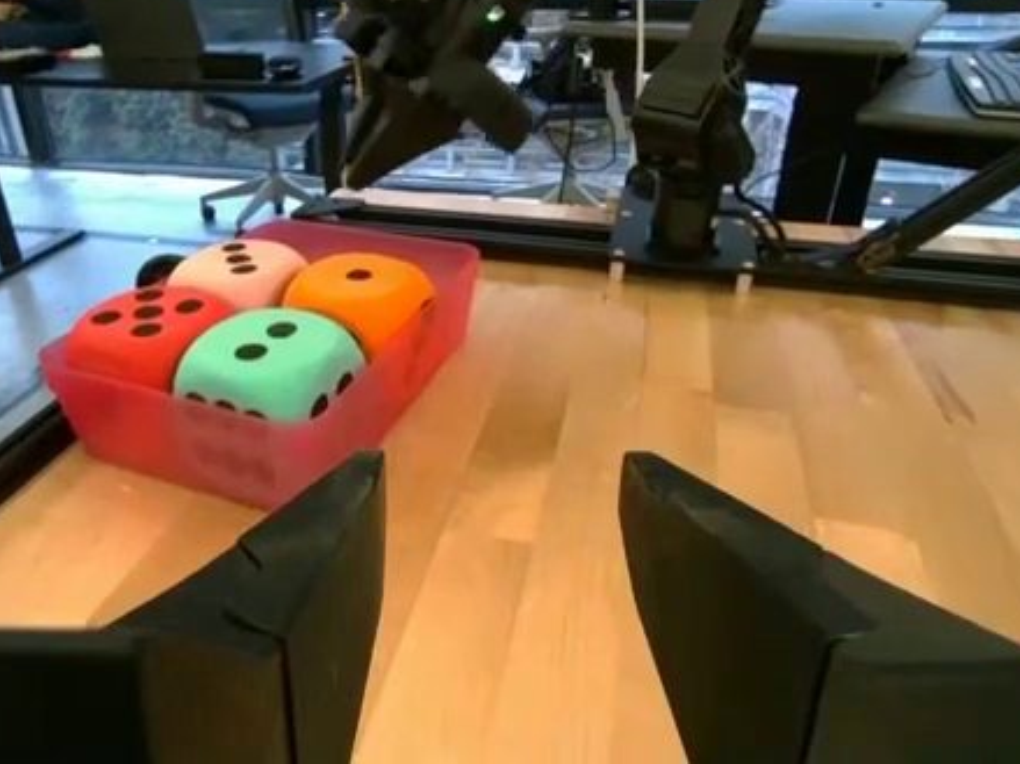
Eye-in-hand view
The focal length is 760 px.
If the camera had to dodge the green die at x=273, y=361, which way should it dodge, left or right? right
If this photo were cropped to just its right half, would most of the green die at x=273, y=361 survive the crop? no
